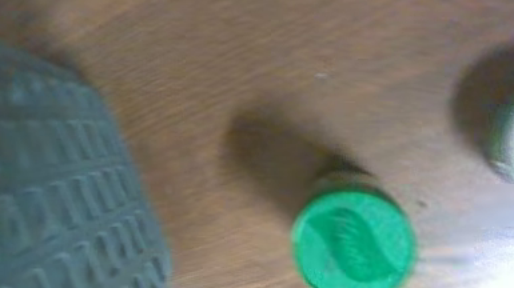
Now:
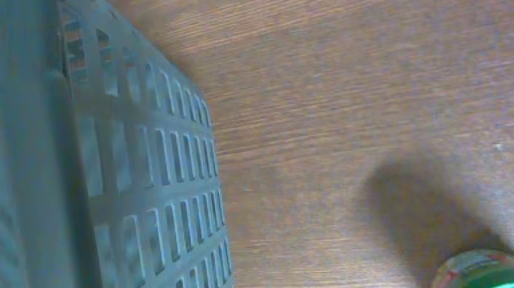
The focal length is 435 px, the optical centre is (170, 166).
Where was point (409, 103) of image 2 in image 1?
[240, 56]
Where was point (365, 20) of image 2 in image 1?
out of view
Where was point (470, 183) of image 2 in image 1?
[308, 115]
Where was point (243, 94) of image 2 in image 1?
[100, 84]
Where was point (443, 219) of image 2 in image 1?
[295, 153]
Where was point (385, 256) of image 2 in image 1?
[257, 201]
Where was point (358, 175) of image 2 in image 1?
[215, 133]
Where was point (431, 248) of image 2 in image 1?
[293, 183]
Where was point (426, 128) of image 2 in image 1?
[260, 75]
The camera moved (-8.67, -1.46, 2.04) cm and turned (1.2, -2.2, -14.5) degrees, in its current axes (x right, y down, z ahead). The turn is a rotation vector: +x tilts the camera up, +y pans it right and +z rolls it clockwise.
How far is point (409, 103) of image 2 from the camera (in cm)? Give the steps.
Same point in image 1: (240, 56)
Lens distortion: small
Corrected for the turn = (240, 56) rotated by (-1.2, 2.2, 14.5) degrees = (281, 88)
Parallax in x = 281 − 409 = -128 px
Pixels from centre = 281 − 170 = 111 px
Depth = (focal length × move right − pixels from centre × move ahead) / parallax = (435 × (-8.67) − 111 × 2.04) / (-128) = (-3771.45 − 226.44) / (-128) = -3997.89 / (-128) = 31.2 cm
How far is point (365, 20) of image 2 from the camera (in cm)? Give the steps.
Same point in image 1: out of view, so can't triangulate
Estimated depth ≈ 31.8 cm
